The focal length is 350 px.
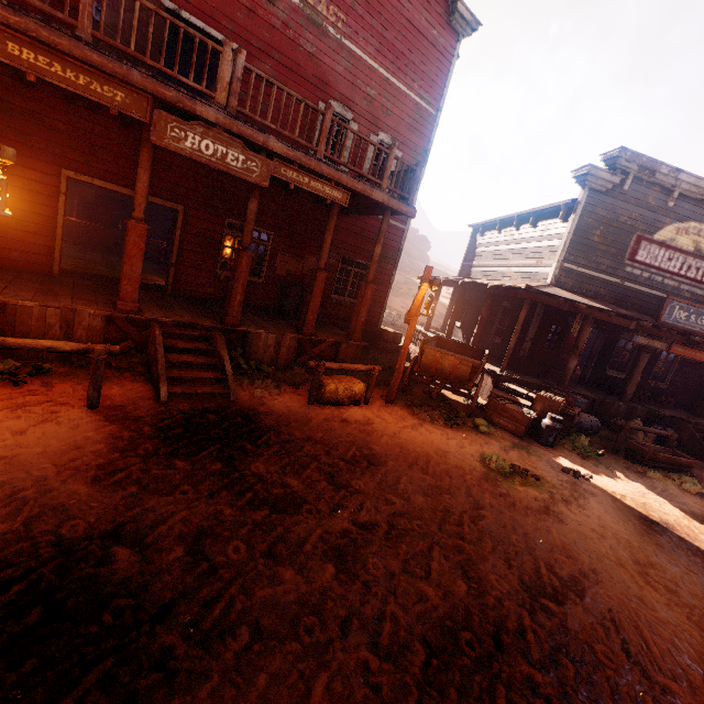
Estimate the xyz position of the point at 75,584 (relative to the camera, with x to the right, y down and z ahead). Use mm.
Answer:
(-2086, 1754, 2654)

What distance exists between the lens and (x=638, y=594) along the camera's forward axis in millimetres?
4215

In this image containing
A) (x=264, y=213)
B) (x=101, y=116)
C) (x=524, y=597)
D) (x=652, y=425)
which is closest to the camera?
(x=524, y=597)

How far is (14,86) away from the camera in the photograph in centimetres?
678

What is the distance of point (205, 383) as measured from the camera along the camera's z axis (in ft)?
22.6

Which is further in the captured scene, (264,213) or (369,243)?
(369,243)

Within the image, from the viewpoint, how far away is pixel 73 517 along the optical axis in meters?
3.21

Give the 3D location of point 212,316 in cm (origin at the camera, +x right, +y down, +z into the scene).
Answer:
(-329, -85, 833)

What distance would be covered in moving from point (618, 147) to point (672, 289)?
5.75m

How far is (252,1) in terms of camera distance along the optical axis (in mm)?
8531

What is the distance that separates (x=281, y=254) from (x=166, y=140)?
5252 millimetres

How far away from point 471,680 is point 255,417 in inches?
176

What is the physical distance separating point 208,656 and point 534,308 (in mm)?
13705

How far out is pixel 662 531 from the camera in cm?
595

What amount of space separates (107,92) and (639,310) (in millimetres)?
16561

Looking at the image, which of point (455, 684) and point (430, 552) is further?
point (430, 552)

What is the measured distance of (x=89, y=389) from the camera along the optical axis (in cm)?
493

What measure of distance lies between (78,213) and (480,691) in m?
21.6

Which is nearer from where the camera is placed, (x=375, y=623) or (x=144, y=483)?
(x=375, y=623)

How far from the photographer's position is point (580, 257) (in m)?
12.5

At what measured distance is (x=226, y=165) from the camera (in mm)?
6410

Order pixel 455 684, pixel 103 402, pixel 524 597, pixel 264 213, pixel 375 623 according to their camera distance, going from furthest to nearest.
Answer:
pixel 264 213
pixel 103 402
pixel 524 597
pixel 375 623
pixel 455 684

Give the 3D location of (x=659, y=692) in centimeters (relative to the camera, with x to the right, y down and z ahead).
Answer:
(267, 295, 305)
